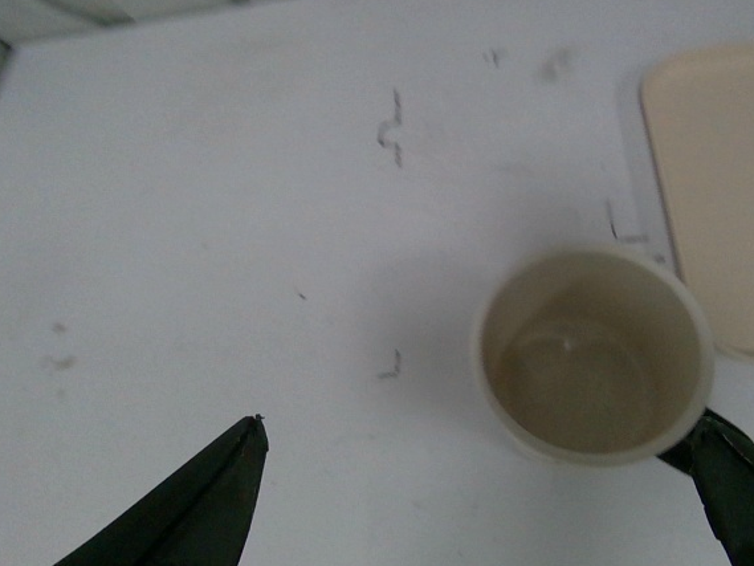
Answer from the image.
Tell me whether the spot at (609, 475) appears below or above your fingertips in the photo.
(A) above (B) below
(B) below
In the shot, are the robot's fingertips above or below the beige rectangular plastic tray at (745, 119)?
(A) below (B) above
(A) below
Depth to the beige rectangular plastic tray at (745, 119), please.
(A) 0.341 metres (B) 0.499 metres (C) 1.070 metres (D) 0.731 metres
(A) 0.341 metres
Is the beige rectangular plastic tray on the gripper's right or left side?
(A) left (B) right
(B) right
